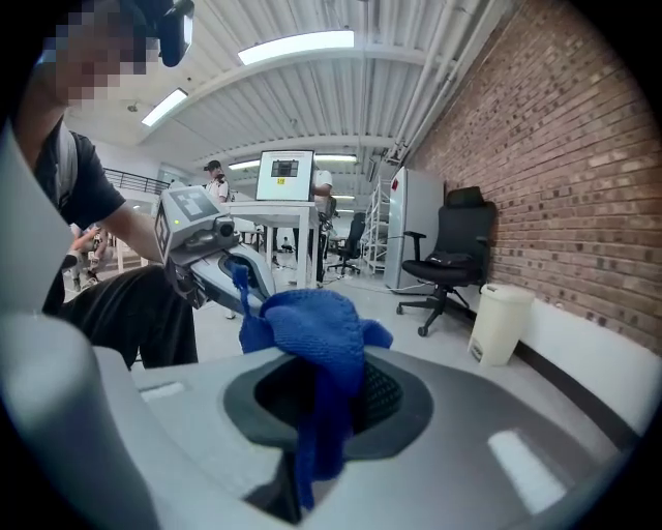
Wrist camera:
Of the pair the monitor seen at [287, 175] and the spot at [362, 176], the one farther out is the spot at [362, 176].
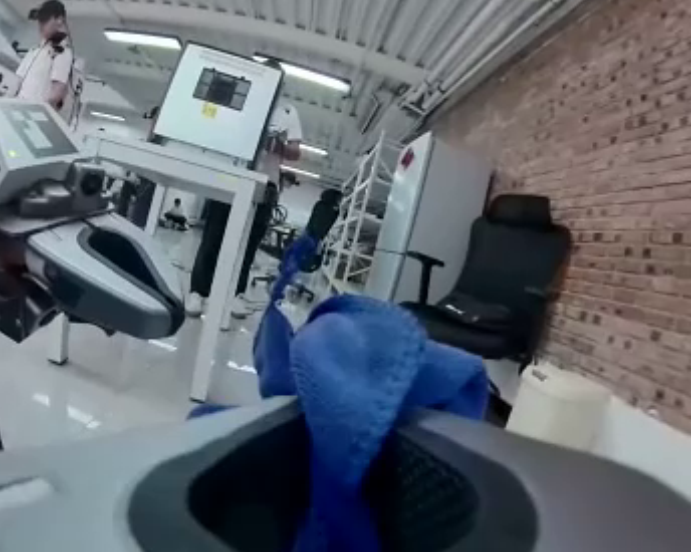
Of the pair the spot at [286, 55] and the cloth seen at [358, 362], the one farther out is the spot at [286, 55].
